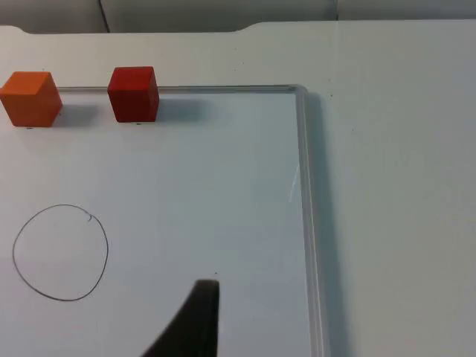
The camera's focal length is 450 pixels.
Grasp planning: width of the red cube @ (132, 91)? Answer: 60 millimeters.
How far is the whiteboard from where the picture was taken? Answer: 490 millimeters.
